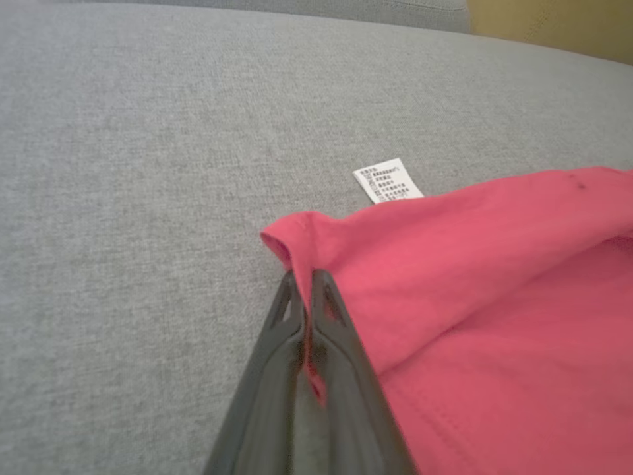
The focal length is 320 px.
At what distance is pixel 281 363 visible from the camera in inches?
2.68

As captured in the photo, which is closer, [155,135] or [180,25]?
[155,135]

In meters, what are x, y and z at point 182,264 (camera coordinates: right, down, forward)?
(-0.045, 0.009, 0.106)

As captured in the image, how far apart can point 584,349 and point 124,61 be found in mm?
237

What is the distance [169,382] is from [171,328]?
0.051ft

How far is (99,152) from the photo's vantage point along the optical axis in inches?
4.90

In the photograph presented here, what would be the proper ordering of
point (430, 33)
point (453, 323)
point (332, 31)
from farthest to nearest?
point (430, 33), point (332, 31), point (453, 323)

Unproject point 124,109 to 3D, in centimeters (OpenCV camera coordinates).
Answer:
(-8.5, -5.6, 14.0)

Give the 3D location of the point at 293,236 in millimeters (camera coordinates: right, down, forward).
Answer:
(-8, 0, 105)

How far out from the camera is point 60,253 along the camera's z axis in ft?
0.33

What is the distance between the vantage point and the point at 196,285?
0.341 feet

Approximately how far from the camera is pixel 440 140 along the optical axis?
0.572 ft

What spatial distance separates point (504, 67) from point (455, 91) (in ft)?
0.28

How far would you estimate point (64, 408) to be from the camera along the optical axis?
7.9 centimetres

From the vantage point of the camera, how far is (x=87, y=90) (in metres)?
0.14

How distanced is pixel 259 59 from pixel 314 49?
0.137 feet

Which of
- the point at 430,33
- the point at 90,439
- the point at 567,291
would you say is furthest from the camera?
the point at 430,33

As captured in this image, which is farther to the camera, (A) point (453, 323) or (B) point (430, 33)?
(B) point (430, 33)

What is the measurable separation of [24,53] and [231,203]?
0.451 feet

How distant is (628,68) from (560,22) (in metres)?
0.12

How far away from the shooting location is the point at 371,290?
4.26 inches

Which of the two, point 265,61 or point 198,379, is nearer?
point 198,379

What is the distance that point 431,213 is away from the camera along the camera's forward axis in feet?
0.44
